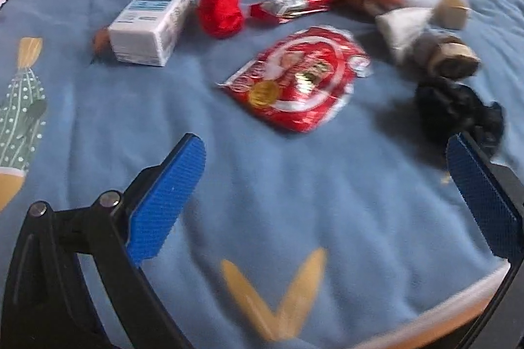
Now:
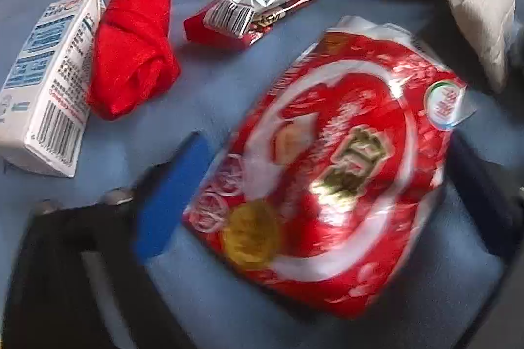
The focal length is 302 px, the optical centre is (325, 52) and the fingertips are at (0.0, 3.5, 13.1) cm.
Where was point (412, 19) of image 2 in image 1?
[361, 29]
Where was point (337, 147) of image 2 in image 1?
[309, 63]
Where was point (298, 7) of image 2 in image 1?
[308, 13]
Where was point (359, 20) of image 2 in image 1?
[335, 23]
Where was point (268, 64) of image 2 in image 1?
[285, 32]
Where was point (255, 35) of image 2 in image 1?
[283, 20]
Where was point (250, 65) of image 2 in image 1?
[278, 32]
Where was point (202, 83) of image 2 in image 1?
[252, 35]
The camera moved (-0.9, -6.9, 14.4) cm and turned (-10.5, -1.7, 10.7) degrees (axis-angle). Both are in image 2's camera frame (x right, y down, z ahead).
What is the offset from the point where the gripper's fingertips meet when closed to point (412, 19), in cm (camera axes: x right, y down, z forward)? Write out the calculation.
Match in image 1: (361, 29)
Lens distortion: small
Without the rotation = (361, 29) rotated by (10.5, 1.7, -10.7) degrees = (361, -35)
Disparity in y = -35 − 19 = -54 px
Pixels from centre = -35 − 52 = -87 px
Depth = (focal length × move down − pixels from centre × move ahead) / disparity = (302 × (-6.9) − (-87) × 14.4) / (-54) = (-2083.8 − (-1252.8)) / (-54) = -831 / (-54) = 15.4 cm
Right of the camera ≈ 4.6 cm
Down from the camera ≈ -1.7 cm
Offset = (right, down, depth) − fingertips = (4.6, -1.7, 15.4) − (0.0, 3.5, 13.1) = (4.6, -5.2, 2.3) cm
Between the fingers? no
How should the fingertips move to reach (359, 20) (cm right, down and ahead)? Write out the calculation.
Match in image 1: (335, 23)
Lens distortion: small
Without the rotation = (335, 23) rotated by (10.5, 1.7, -10.7) degrees = (333, -37)
Disparity in y = -37 − 20 = -57 px
Pixels from centre = -37 − 52 = -89 px
Depth = (focal length × move down − pixels from centre × move ahead) / disparity = (302 × (-6.9) − (-89) × 14.4) / (-57) = (-2083.8 − (-1281.6)) / (-57) = -802.2 / (-57) = 14.1 cm
Right of the camera = (x − centre x) × depth / focal length = (359 − 325) × 14.1 / 302 = 1.6 cm
Down from the camera = (y − centre y) × depth / focal length = (20 − 52) × 14.1 / 302 = -1.5 cm
Offset = (right, down, depth) − fingertips = (1.6, -1.5, 14.1) − (0.0, 3.5, 13.1) = (1.6, -5.0, 1.0) cm
Between the fingers? no
